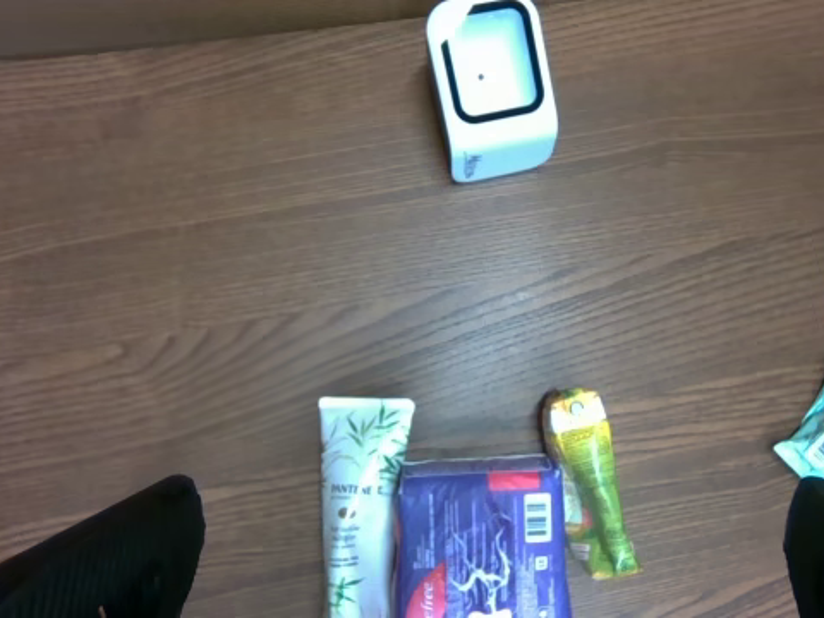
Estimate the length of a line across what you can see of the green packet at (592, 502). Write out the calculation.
True span ≈ 14.4 cm
Endpoints: (567, 390), (609, 578)
Span in pixels = √((609 - 567)² + (578 - 390)²) = 193 px
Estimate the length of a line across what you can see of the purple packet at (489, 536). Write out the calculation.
True span ≈ 11.6 cm
Endpoints: (400, 536), (563, 536)
Span in pixels = 563 - 400 = 163 px
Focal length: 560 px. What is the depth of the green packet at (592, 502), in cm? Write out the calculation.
Distance = focal length × true span / span in pixels = 560 × 14.4 / 193 = 41.8 cm
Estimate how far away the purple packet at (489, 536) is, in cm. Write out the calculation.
Distance = focal length × true span / span in pixels = 560 × 11.6 / 163 = 39.9 cm
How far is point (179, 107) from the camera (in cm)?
47.7
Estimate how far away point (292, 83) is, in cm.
49.1
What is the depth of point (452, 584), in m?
0.386
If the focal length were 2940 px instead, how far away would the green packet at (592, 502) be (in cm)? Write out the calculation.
Distance = focal length × true span / span in pixels = 2940 × 14.4 / 193 = 219.4 cm
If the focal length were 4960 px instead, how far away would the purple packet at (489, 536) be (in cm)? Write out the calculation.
Distance = focal length × true span / span in pixels = 4960 × 11.6 / 163 = 353.0 cm
